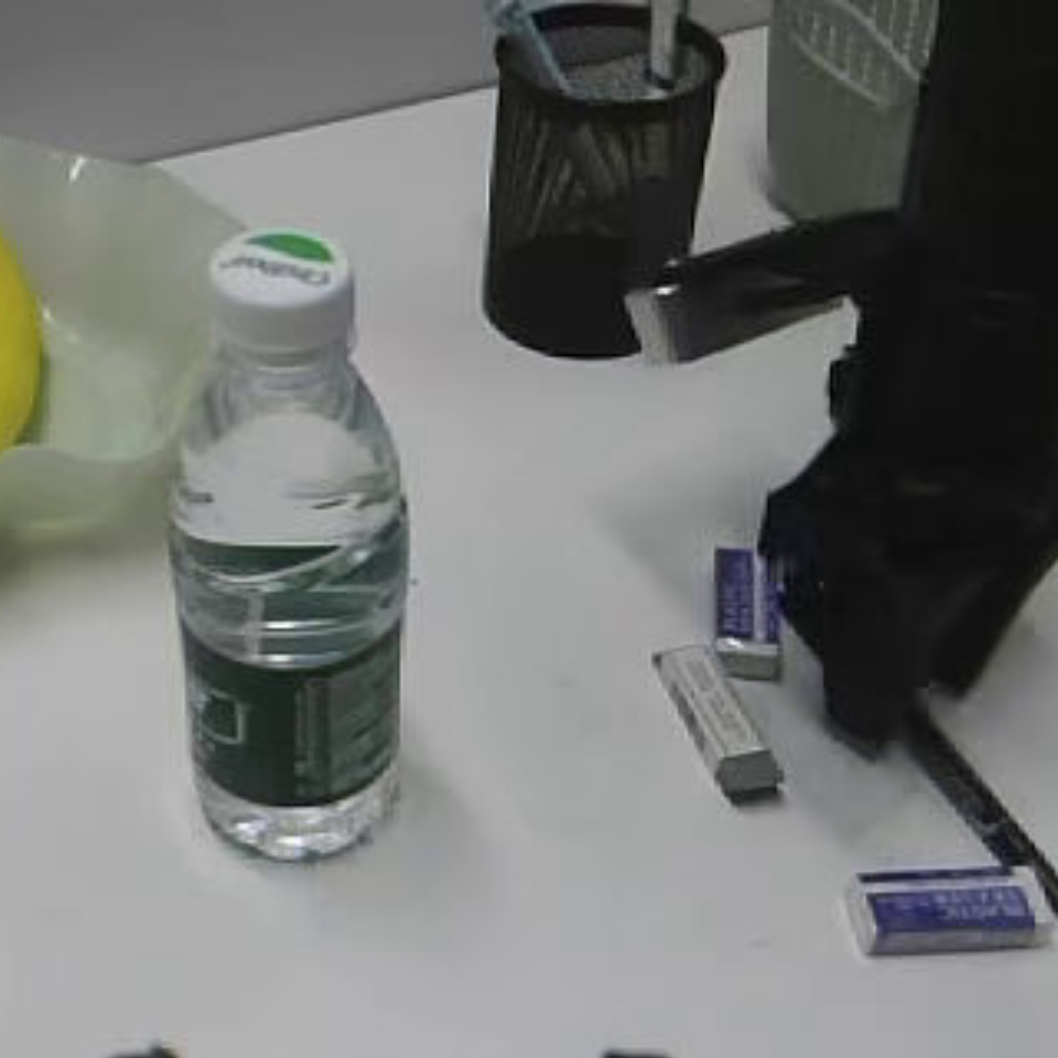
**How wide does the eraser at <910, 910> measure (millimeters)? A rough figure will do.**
Roughly 22 millimeters.

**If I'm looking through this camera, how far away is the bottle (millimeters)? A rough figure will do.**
Somewhere near 365 millimeters.

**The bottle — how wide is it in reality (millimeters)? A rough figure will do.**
55 millimeters wide.

